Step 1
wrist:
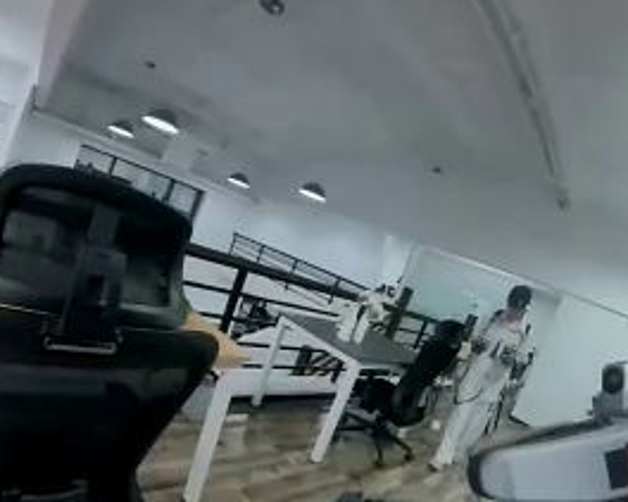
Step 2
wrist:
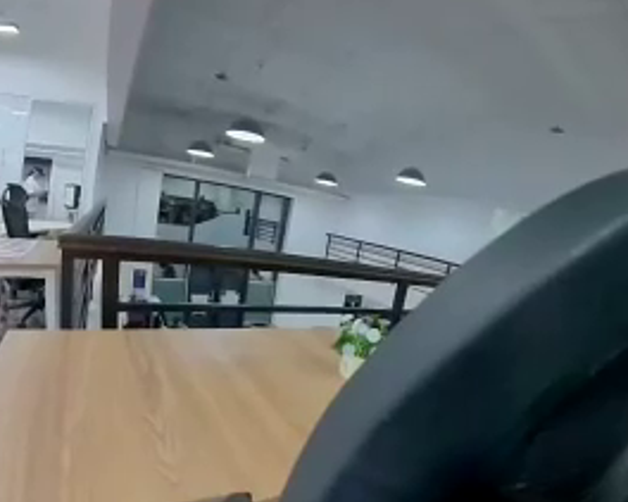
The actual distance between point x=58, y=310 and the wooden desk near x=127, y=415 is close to 1.5 m.
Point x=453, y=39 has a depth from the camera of 3.4 m.
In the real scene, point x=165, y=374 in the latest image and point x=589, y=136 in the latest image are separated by 6.1 m, point to point.
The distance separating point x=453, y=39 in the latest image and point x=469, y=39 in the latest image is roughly 0.2 m.
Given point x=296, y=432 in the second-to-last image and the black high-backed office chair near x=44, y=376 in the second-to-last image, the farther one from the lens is point x=296, y=432 in the second-to-last image.
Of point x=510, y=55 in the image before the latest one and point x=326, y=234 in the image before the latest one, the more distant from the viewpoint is point x=326, y=234 in the image before the latest one.
